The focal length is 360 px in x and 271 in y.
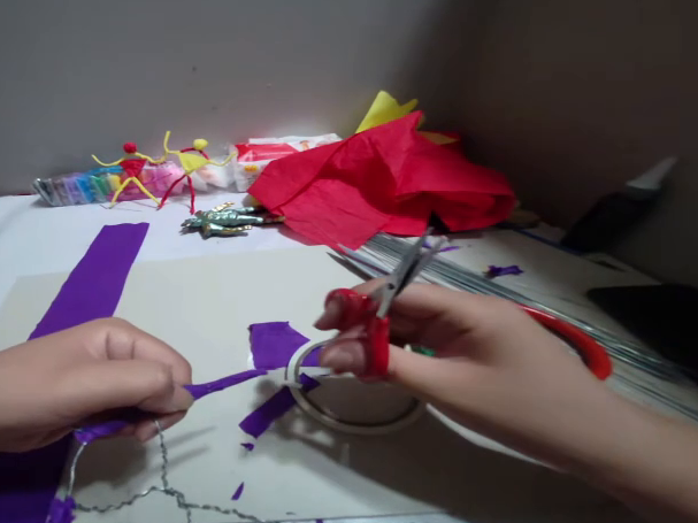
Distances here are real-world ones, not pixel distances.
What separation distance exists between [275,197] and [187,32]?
16.03 inches

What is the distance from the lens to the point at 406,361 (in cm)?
18.1

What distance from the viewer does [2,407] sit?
93 mm

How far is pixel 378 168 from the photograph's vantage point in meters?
0.462

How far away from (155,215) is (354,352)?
1.321 ft

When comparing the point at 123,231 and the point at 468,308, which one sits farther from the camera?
the point at 123,231

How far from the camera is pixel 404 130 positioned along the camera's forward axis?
18.26 inches

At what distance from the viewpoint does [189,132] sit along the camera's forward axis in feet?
1.697

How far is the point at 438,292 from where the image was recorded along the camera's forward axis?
0.189 meters

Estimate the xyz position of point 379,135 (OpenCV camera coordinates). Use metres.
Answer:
(0.031, -0.197, 0.468)

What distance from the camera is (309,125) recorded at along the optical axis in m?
0.578

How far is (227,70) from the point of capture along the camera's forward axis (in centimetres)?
52.4

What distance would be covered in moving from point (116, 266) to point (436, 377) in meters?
0.325

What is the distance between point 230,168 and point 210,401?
42.0cm

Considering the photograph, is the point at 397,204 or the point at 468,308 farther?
the point at 397,204

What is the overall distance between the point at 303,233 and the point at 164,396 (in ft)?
1.070

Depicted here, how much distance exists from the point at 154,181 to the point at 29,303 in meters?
0.307

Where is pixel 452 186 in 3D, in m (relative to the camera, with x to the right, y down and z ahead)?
(0.098, -0.106, 0.455)

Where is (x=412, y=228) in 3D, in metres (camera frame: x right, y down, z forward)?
(0.062, -0.049, 0.463)

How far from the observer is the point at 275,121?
0.559 metres
